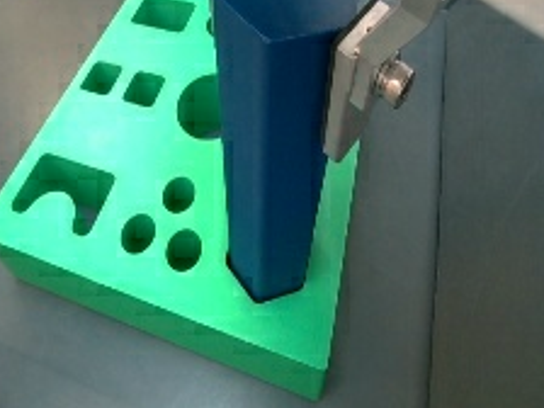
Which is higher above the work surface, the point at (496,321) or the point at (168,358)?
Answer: It's the point at (496,321).
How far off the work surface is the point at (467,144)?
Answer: It's 23 mm up.
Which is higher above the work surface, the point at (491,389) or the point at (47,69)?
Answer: It's the point at (491,389).
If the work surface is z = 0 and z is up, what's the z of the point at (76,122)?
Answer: Its height is 47 mm.
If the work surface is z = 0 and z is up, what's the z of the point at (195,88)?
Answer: Its height is 39 mm.
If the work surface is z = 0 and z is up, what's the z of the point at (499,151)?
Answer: It's 40 mm up.
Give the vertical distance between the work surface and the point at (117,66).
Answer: Its height is 45 mm.
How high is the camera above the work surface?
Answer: It's 253 mm up.
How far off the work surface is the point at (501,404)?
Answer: Its height is 41 mm.
